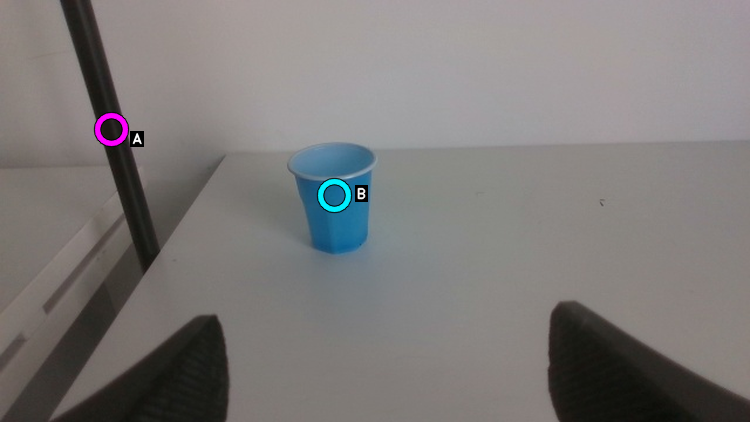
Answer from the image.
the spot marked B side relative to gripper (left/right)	left
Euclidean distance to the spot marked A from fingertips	36.9 centimetres
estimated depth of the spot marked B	40.8 centimetres
